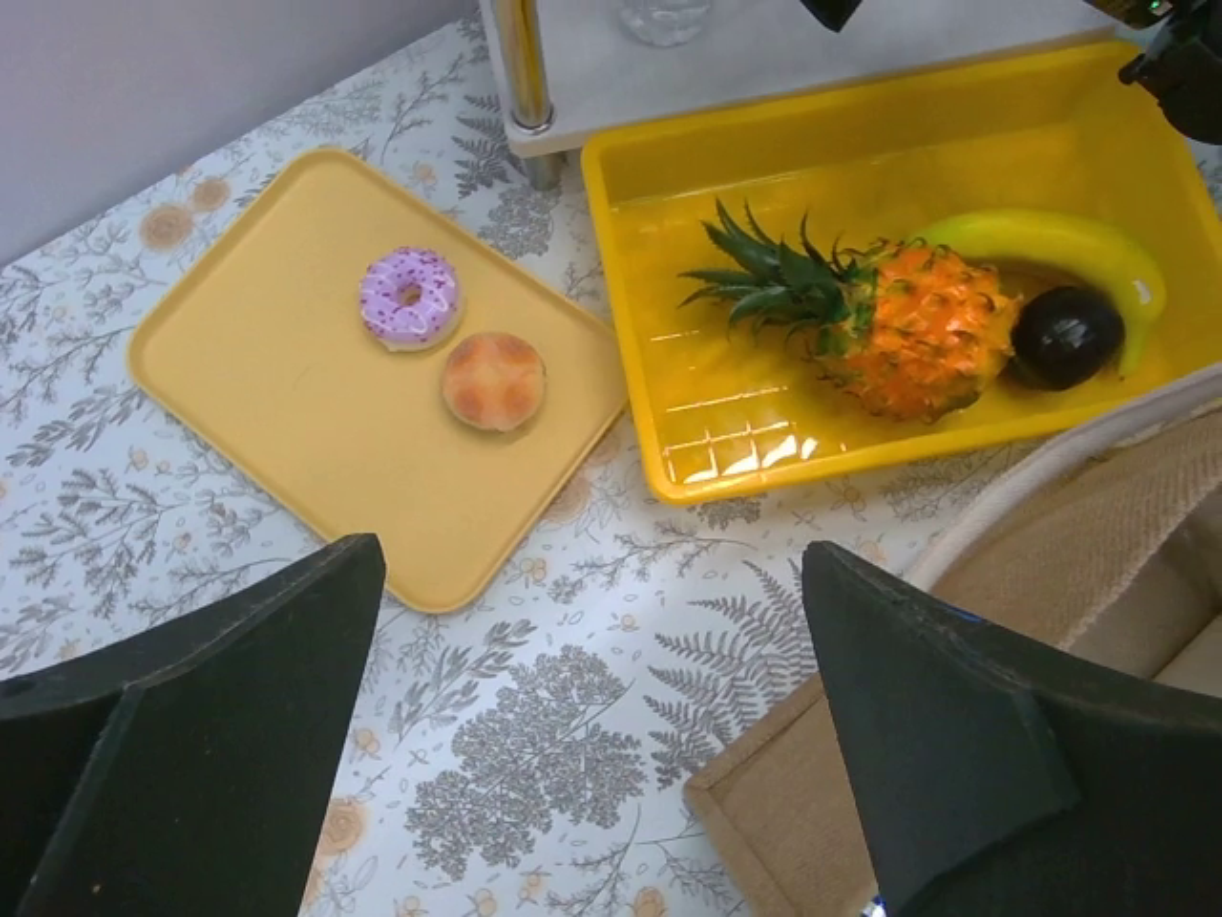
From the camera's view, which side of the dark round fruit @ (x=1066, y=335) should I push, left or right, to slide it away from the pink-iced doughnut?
left
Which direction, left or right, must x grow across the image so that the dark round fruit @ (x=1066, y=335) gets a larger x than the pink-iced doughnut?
right
